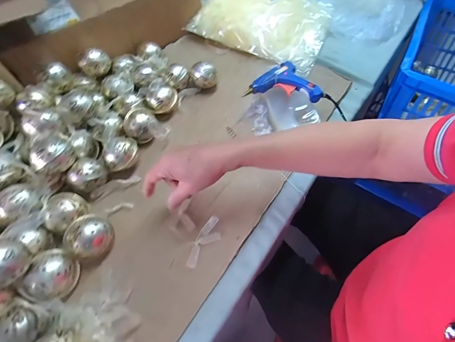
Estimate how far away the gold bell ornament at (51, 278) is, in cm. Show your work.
Edge pixels: (64, 251), (27, 299)
Real span ~ 7.8 cm
Apparent span = sqrt((64 - 27)**2 + (299 - 251)**2) = 61 px
Focal length ~ 280 px
Distance from the camera = focal length * real span / apparent span = 280 * 7.8 / 61 = 35.8 cm
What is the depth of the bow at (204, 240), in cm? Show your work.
Edge pixels: (218, 220), (186, 261)
Real span ~ 7.5 cm
Apparent span = sqrt((218 - 186)**2 + (261 - 220)**2) = 52 px
Distance from the camera = focal length * real span / apparent span = 280 * 7.5 / 52 = 40.4 cm
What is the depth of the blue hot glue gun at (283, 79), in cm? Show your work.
Edge pixels: (249, 85), (323, 92)
Real span ~ 13.9 cm
Apparent span = sqrt((323 - 249)**2 + (92 - 85)**2) = 74 px
Distance from the camera = focal length * real span / apparent span = 280 * 13.9 / 74 = 52.6 cm
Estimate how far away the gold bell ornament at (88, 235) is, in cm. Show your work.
Edge pixels: (62, 239), (114, 238)
Real span ~ 7.2 cm
Apparent span = sqrt((114 - 62)**2 + (239 - 238)**2) = 52 px
Distance from the camera = focal length * real span / apparent span = 280 * 7.2 / 52 = 38.8 cm
